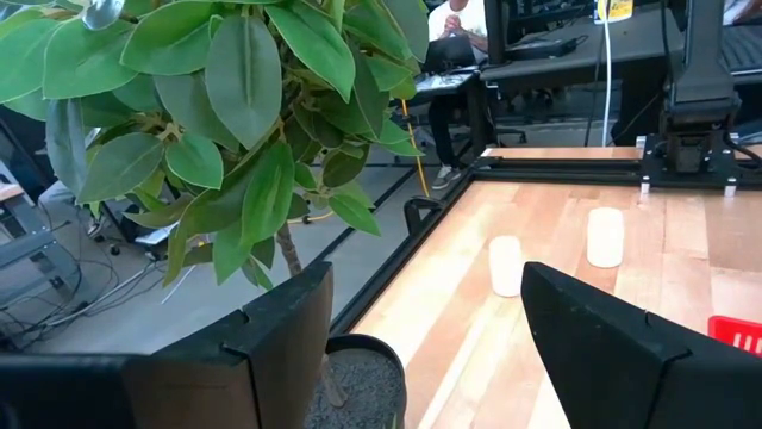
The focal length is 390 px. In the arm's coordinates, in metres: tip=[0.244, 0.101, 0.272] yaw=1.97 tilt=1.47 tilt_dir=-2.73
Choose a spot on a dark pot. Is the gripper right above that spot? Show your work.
Dark pot: at (357, 375)
Spot straight below the gripper: below the image
Gap right in the image ≈ -0.073 m
Gap up in the image ≈ 0.159 m
Image right, in the arm's axes = (cos(yaw), sin(yaw)) = (cos(1.97), sin(1.97)) = (-0.389, 0.921)
Image up, in the arm's axes = (-sin(yaw), cos(yaw)) = (-0.921, -0.389)
Move = gap right × image right + gap up × image up = -0.073 × (-0.389, 0.921) + 0.159 × (-0.921, -0.389) = (-0.118, -0.129) m
New position = tip + move = (0.244, 0.101) + (-0.118, -0.129) = (0.126, -0.028) m
Length of the move = √((-0.118)² + (-0.129)²) = 0.175 m
Lined up (within 0.02 m)? 0.175 ≥ 0.02, so no
